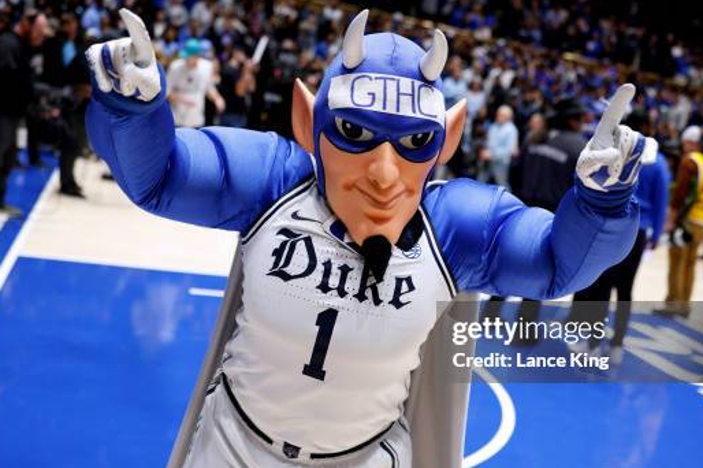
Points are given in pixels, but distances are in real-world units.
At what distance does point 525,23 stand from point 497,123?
1029 cm

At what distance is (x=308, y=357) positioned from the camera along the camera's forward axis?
7.77ft

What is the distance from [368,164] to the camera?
2374 millimetres

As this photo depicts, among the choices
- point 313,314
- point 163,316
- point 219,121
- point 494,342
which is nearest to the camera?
point 313,314

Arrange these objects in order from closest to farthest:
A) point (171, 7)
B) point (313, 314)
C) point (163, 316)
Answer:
point (313, 314) < point (163, 316) < point (171, 7)

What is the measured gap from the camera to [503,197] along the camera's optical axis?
2644mm

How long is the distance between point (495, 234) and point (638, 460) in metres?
3.30

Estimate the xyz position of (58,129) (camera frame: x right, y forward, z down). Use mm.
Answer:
(-3977, 12015, -1418)

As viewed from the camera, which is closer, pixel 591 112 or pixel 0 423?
pixel 0 423

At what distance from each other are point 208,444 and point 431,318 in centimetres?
72

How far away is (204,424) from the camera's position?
256 cm

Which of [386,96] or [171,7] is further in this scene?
[171,7]

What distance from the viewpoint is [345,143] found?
7.87 ft

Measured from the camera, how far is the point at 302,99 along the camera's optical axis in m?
2.56

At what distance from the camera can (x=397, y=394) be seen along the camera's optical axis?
254 centimetres

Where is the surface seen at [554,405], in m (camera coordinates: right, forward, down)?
(1.40, 6.02, 1.18)

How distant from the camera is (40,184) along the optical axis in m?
10.6

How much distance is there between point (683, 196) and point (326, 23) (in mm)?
9633

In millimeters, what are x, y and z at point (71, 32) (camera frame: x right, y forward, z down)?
(-3295, 10461, -2376)

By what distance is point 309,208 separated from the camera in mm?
2480

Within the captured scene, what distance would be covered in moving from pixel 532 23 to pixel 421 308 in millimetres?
20597

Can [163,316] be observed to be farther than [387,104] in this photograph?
Yes

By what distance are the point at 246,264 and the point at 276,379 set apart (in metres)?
0.33
